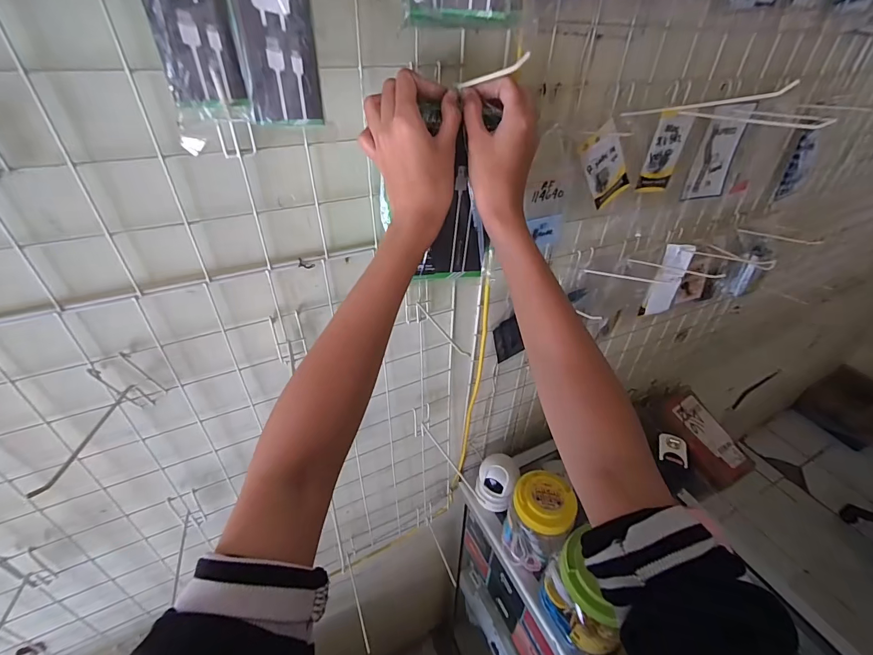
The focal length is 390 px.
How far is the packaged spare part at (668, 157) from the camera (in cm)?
58.5
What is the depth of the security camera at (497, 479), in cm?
73.4
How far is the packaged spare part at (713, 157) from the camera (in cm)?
61.9
